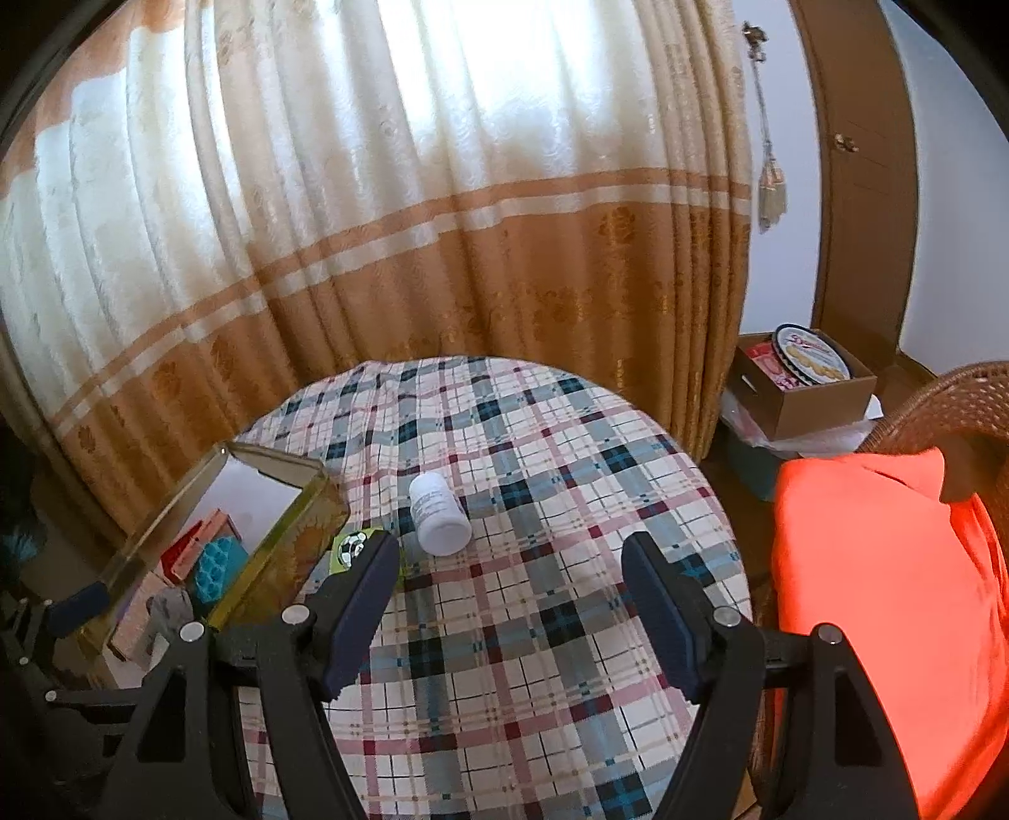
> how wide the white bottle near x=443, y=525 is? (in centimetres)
3.2 cm
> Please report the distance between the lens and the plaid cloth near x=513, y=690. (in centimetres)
17.3 cm
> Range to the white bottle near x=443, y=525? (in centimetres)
23.6 cm
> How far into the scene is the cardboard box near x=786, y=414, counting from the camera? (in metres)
0.689 m
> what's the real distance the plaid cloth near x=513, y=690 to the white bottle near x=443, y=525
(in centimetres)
10.9 cm
